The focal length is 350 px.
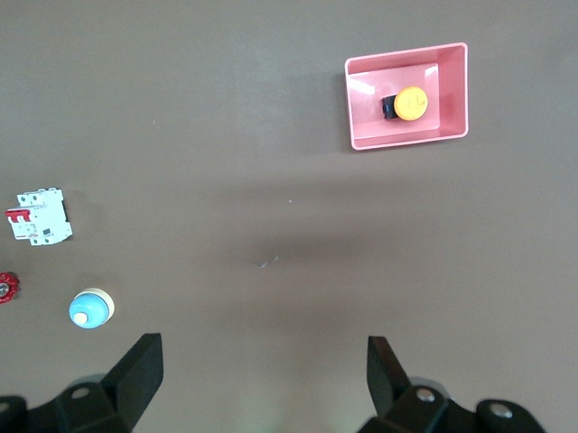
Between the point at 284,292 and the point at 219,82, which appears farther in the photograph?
the point at 284,292

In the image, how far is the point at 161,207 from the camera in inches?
21.19

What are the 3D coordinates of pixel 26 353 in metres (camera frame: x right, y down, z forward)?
(-0.467, 0.239, 0.612)

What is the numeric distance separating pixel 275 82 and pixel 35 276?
50.0cm

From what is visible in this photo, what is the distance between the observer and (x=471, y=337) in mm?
577

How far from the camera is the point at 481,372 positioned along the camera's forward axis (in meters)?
0.59

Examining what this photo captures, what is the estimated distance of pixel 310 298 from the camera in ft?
1.86

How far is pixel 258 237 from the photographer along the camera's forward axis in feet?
1.79

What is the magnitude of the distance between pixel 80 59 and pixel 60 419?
0.53m

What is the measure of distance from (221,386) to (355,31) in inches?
23.95

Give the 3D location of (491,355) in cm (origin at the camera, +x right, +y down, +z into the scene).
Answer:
(33.9, 23.3, 58.5)

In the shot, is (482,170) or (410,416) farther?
(482,170)

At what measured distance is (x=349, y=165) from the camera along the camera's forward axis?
514 mm

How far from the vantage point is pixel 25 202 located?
19.35 inches

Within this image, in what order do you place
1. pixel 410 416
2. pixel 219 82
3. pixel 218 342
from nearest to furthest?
pixel 410 416 < pixel 219 82 < pixel 218 342

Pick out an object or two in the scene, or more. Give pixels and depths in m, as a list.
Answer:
- pink bin [361, 99]: 0.490 m

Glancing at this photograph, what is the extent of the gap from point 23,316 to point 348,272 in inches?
21.87

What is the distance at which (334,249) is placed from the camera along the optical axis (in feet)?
1.79
